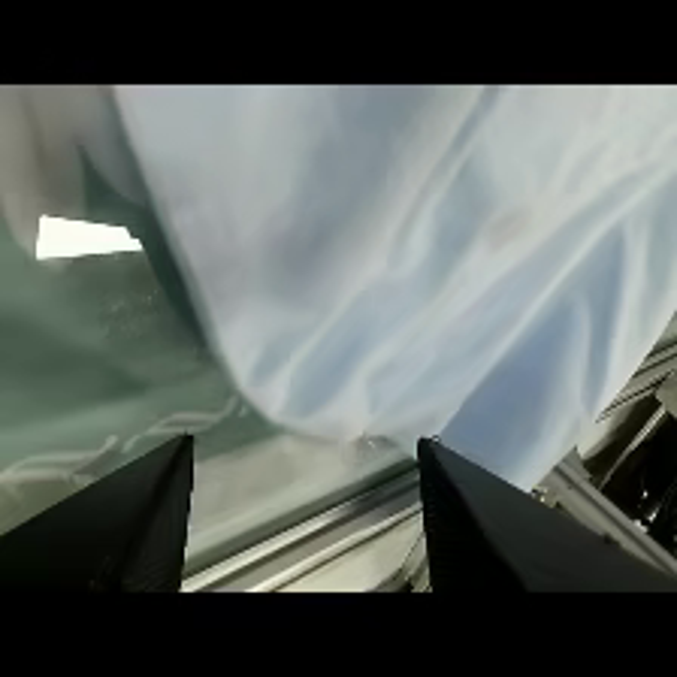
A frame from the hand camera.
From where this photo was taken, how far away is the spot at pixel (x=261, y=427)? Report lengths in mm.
About 214 mm.

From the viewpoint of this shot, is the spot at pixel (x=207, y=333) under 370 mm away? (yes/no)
Yes.

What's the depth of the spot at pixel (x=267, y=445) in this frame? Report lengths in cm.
About 22.2 cm.

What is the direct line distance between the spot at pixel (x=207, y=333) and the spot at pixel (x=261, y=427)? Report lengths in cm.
About 5.0 cm.

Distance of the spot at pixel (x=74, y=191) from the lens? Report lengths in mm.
About 128 mm.

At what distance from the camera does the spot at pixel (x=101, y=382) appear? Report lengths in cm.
About 16.0 cm.

